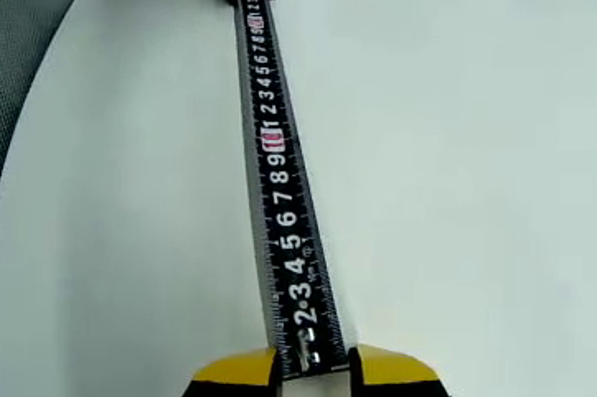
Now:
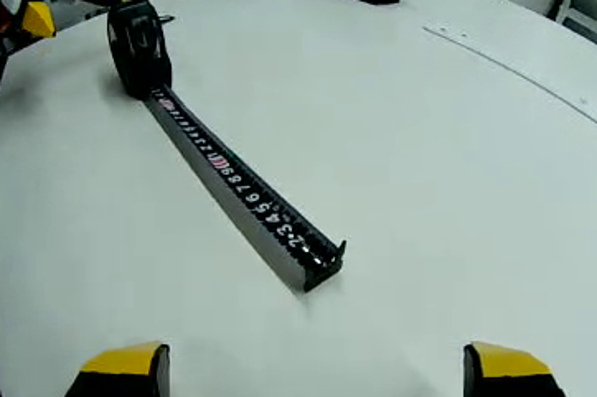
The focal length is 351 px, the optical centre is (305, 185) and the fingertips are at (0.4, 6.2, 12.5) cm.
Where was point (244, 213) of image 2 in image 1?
[260, 216]
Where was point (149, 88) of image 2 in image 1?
out of view
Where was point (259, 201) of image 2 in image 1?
[286, 209]
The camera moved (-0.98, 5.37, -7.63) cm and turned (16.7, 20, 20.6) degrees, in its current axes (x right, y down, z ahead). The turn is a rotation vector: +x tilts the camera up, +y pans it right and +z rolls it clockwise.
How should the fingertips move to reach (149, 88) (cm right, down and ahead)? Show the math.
Same point in image 1: out of view, so can't triangulate
Depth by eye ~ 28.9 cm
Right of the camera ~ -14.3 cm
Down from the camera ~ -8.9 cm
Offset = (right, down, depth) - fingertips = (-14.3, -8.9, 28.9) - (0.4, 6.2, 12.5) = (-14.7, -15.1, 16.4) cm
If I closed now, would that point be between the fingertips? no
